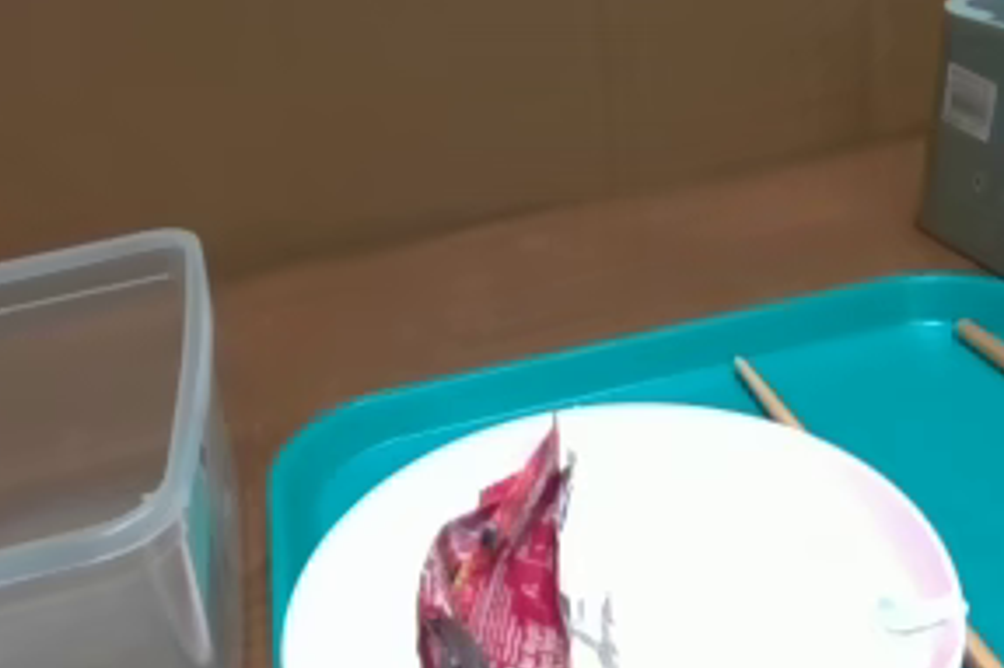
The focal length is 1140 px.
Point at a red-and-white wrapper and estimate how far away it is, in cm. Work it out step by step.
Position in the image: (491, 606)
Endpoints: (416, 615), (559, 608)
Size in pixels = sqrt((559 - 416)^2 + (615 - 608)^2) = 143 px
Physical size ≈ 3.7 cm
Distance from the camera = focal length * physical size / size in pixels = 1140 * 3.7 / 143 = 29.5 cm
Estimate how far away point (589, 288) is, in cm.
53.6
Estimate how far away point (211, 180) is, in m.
0.60
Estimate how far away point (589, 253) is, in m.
0.57
